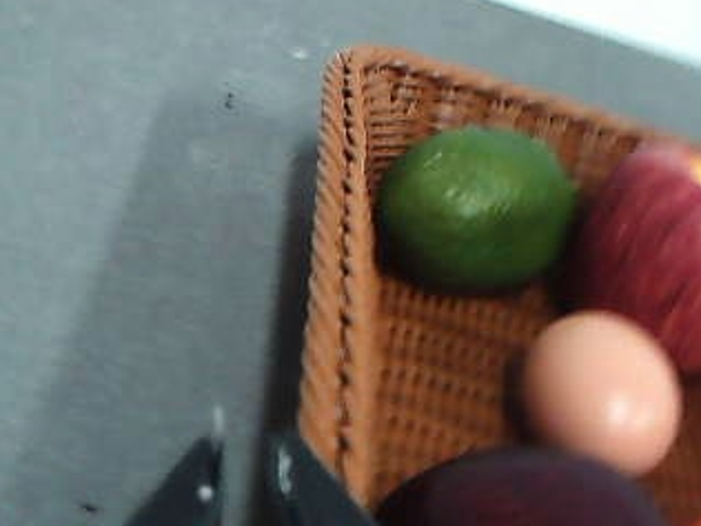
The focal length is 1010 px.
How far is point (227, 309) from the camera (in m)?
0.343
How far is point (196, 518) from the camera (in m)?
0.103
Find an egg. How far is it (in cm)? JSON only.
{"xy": [600, 389], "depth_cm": 28.9}
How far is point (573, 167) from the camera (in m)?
0.411
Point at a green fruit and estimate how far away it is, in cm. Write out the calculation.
Position in the image: (478, 200)
Edges: (378, 208), (573, 208)
Span in pixels = 573 - 378 = 195 px
Real span: about 7.1 cm
Depth = focal length * real span / span in pixels = 1010 * 7.1 / 195 = 36.8 cm
